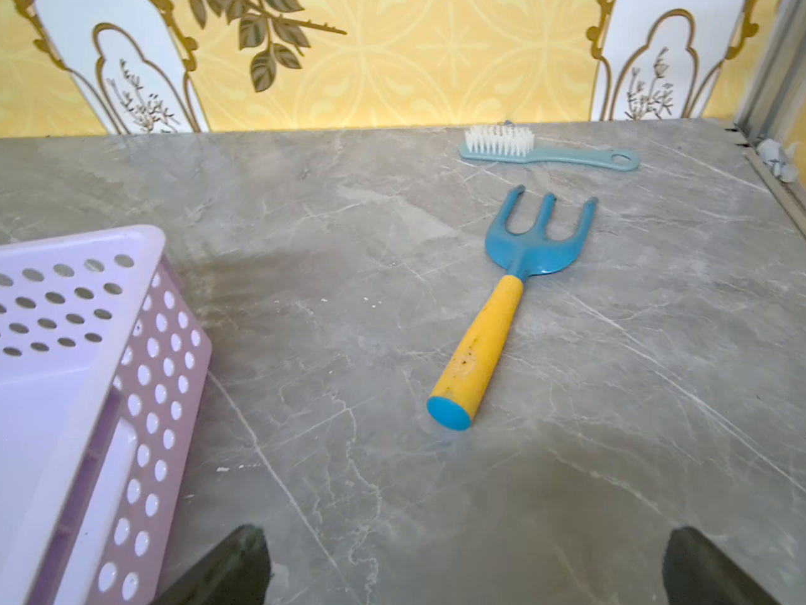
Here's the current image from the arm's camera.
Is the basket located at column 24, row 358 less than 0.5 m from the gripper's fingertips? Yep
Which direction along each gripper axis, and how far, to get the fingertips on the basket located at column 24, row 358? Left 0.265 m, down 0.053 m, forward 0.152 m
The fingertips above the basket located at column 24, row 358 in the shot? Nope
